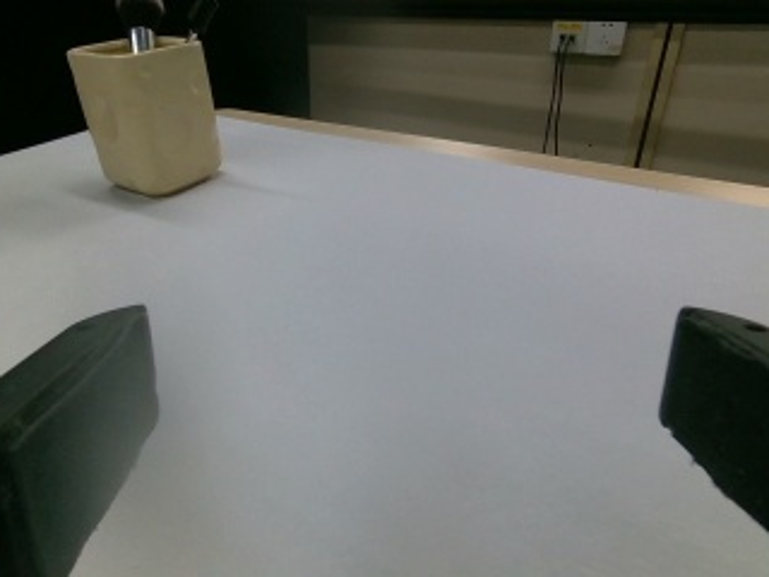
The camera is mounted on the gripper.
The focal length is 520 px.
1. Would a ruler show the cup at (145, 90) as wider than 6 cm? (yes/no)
yes
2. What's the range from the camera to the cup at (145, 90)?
37.7 cm
